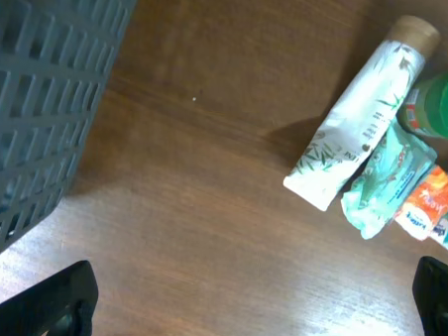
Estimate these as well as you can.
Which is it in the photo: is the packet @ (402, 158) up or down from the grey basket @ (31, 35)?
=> down
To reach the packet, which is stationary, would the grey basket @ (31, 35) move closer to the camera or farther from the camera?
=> farther
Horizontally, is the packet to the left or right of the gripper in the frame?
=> right
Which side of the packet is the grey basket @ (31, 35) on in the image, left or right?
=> left
